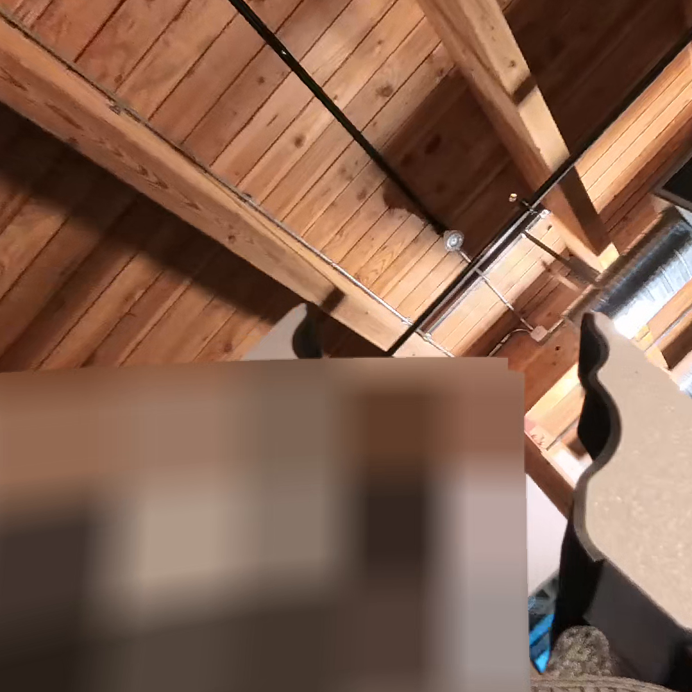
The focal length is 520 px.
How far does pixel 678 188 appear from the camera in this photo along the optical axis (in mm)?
2446

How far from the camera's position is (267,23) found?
6.826 ft

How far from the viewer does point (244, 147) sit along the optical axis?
90.62 inches

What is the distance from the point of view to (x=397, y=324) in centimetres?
291.3

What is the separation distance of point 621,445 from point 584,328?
0.175 feet

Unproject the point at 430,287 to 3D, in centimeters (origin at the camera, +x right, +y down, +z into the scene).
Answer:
(53.5, -34.2, 307.8)

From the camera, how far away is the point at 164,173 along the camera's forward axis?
2.017 metres

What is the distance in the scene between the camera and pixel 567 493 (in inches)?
115.28

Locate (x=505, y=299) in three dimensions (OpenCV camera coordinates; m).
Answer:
(1.104, -0.306, 3.370)

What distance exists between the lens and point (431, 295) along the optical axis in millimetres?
3109

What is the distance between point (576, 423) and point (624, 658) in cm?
464.0

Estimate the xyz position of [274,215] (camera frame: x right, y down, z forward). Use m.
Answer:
(-0.286, -0.587, 2.506)

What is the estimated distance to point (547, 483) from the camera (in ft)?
9.936

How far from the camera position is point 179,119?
85.55 inches
